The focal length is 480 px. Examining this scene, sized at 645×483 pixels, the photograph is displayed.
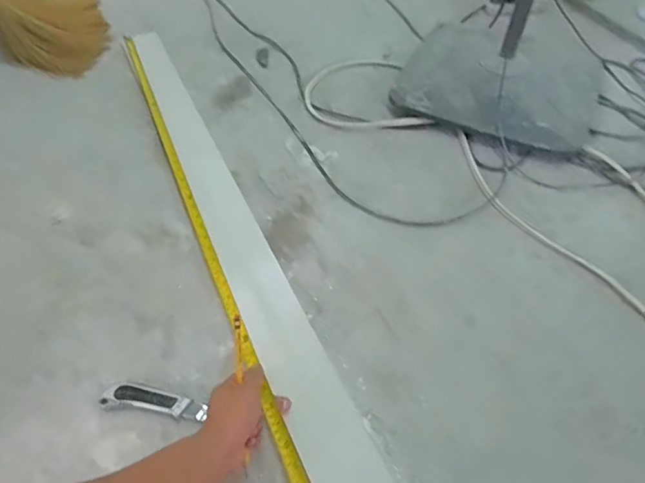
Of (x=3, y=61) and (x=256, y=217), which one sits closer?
(x=256, y=217)

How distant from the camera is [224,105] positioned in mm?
1021

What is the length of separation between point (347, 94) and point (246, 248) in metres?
0.466

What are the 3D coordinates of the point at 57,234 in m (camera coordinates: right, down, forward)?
(-0.447, -0.012, 0.803)

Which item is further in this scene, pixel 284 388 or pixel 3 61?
pixel 3 61

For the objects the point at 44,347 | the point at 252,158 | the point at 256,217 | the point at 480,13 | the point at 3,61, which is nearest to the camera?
the point at 44,347

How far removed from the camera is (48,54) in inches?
43.02

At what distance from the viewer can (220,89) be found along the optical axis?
104.7cm

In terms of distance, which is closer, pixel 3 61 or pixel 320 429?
pixel 320 429

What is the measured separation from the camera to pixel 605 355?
663mm

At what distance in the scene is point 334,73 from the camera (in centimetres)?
108.9

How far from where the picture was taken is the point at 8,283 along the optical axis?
74.9 cm

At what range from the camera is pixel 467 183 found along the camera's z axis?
0.848 meters

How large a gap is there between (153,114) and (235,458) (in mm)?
730

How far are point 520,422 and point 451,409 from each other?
3.37 inches

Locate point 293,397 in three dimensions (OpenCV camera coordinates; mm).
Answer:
(-39, 211, 645)

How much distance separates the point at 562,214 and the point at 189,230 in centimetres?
63.4

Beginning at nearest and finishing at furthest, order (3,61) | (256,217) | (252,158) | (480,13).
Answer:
(256,217), (252,158), (3,61), (480,13)

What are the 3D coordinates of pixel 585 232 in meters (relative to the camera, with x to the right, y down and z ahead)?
(0.439, -0.016, 0.795)

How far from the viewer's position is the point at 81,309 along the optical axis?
719mm

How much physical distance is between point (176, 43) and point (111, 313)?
0.726 meters

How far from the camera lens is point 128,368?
65.9 centimetres

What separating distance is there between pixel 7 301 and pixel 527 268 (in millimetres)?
802
